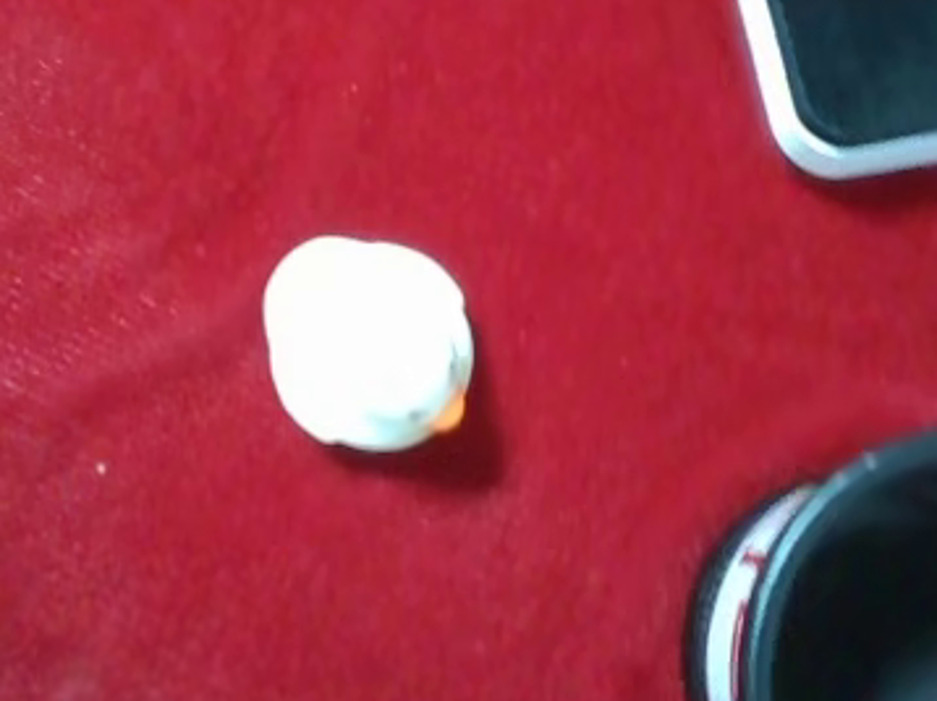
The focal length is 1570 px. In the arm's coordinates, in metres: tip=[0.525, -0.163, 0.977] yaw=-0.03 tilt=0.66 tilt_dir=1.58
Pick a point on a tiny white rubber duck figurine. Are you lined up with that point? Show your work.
Tiny white rubber duck figurine: at (365, 317)
Where the gripper would land, going straight down: (514, 584)
Offset right in the image ≈ -0.032 m
Offset up in the image ≈ 0.057 m
Image right, in the arm's axes = (cos(yaw), sin(yaw)) = (cos(-0.03), sin(-0.03)) = (1.000, -0.030)
Image up, in the arm's axes = (-sin(yaw), cos(yaw)) = (0.030, 1.000)
Move = offset right × image right + offset up × image up = -0.032 × (1.000, -0.030) + 0.057 × (0.030, 1.000) = (-0.030, 0.058) m
Target = tip + move = (0.525, -0.163) + (-0.030, 0.058) = (0.495, -0.105) m
Length of the move = √((-0.030)² + 0.058²) = 0.065 m
Lined up (within 0.02 m)? 0.065 ≥ 0.02, so no
